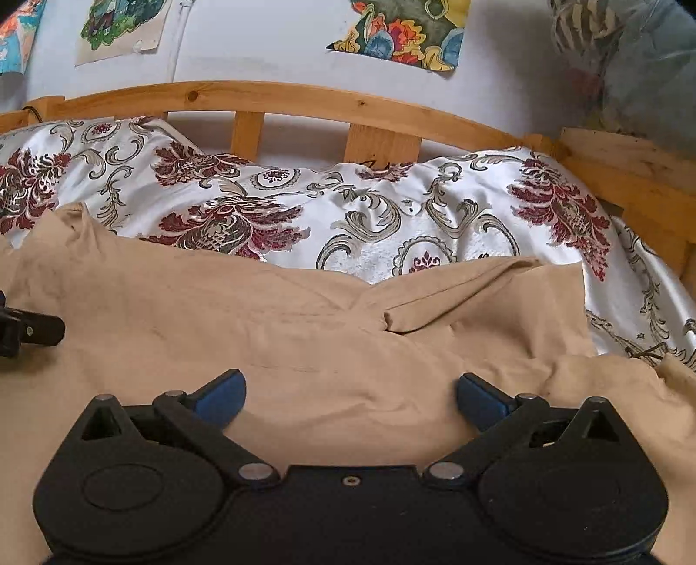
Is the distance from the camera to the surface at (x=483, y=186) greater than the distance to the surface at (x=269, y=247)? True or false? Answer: true
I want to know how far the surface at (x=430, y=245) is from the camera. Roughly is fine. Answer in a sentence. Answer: The surface at (x=430, y=245) appears at a camera distance of 293 millimetres.
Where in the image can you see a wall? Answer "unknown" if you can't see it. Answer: (x=270, y=52)
